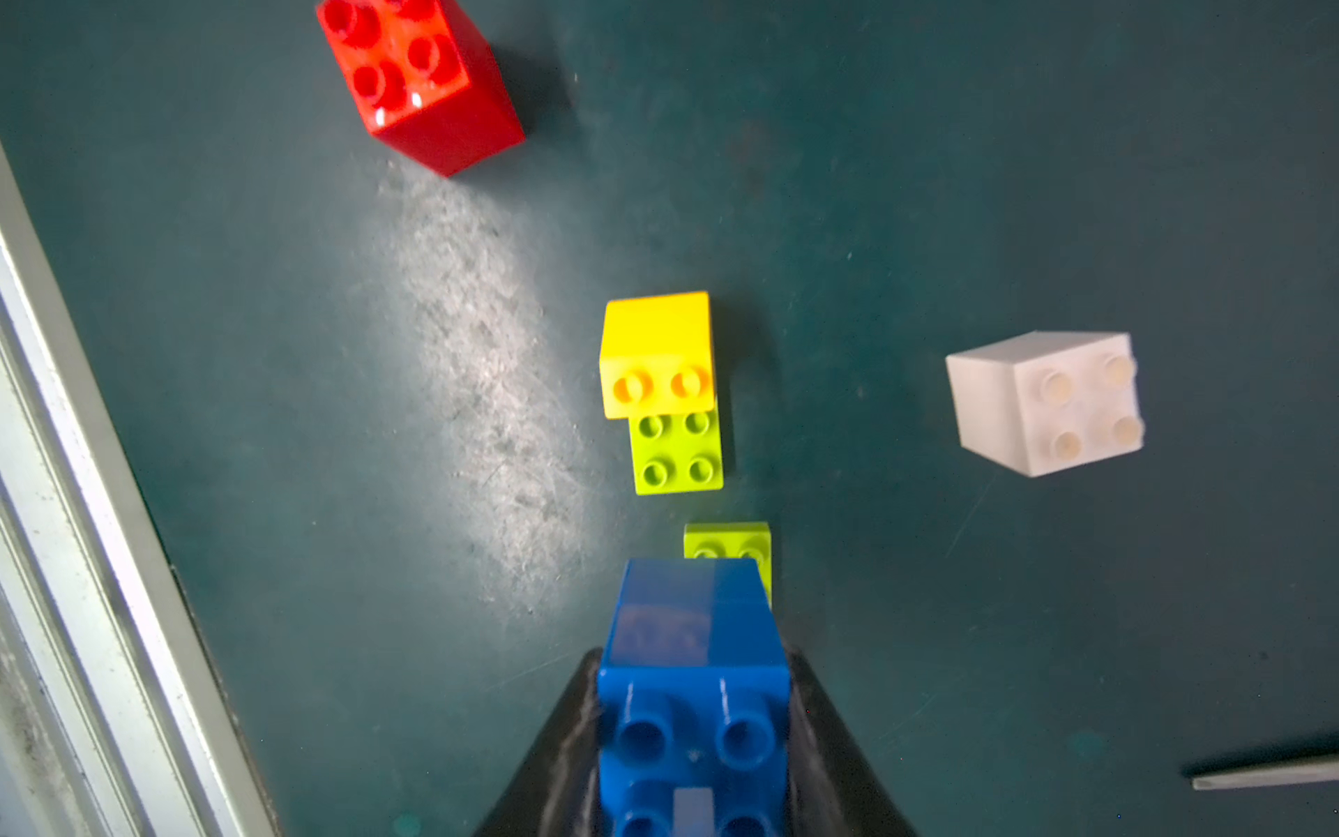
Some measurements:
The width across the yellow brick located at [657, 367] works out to 3.2 cm.
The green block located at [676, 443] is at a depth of 16.2 cm.
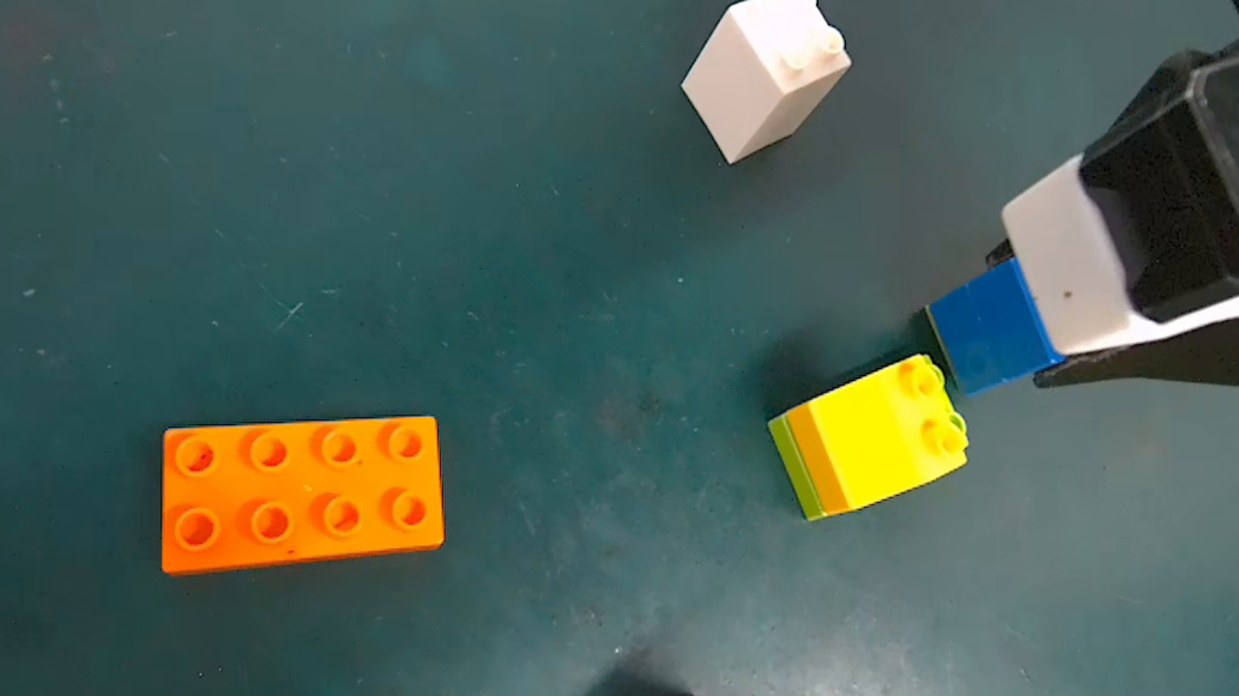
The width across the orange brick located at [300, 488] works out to 3.1 cm.
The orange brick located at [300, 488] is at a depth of 19.5 cm.
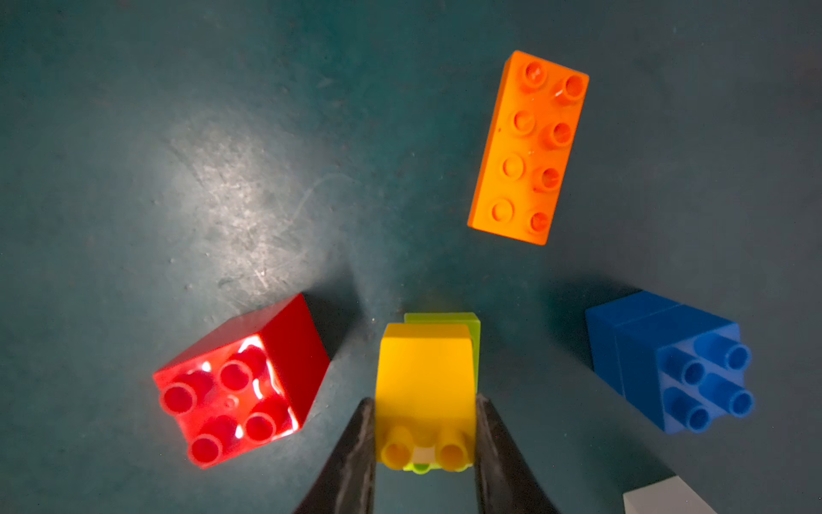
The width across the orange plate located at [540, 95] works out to 3.3 cm.
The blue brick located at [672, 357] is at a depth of 9.7 cm.
